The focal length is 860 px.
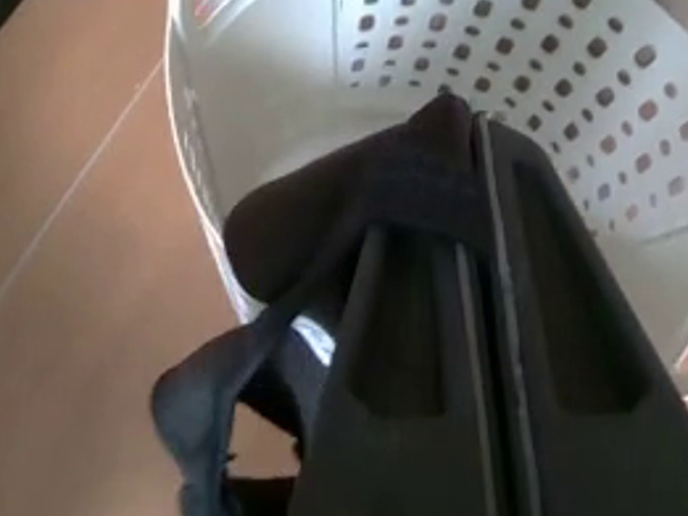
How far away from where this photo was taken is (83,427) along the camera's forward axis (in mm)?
802

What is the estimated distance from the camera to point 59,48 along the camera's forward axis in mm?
915

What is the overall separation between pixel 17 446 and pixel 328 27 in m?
0.46

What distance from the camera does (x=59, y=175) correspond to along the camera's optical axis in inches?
34.33

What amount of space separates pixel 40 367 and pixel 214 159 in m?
0.29

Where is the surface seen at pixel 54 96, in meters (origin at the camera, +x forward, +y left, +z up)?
(0.898, 0.294, 0.167)

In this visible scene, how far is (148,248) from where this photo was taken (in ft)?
2.82

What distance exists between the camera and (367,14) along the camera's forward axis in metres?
0.75

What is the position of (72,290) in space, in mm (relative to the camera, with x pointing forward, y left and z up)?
(839, 252, -29)

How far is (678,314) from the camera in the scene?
2.000 feet

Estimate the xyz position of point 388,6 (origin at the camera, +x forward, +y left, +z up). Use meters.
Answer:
(0.743, -0.041, 0.221)

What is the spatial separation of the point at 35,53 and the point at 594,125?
0.57 meters

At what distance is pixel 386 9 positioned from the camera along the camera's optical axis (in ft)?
2.45

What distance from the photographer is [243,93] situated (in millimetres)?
706

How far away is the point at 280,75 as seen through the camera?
755 mm
